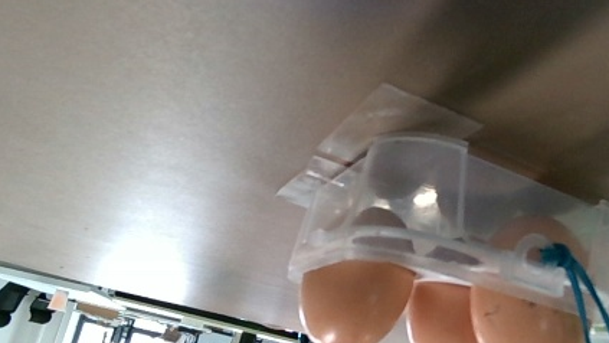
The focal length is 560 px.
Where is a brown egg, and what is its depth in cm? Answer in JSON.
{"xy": [441, 333], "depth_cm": 21.5}
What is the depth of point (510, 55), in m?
0.120
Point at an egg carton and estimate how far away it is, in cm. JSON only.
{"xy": [425, 206], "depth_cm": 15.9}
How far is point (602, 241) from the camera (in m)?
0.183
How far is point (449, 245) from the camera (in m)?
0.155
